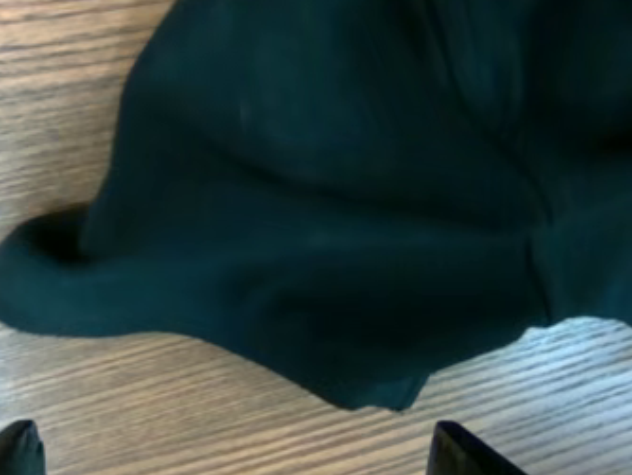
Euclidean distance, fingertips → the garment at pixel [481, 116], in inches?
Approximately 5.0 inches
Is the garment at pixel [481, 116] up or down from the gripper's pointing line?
Up
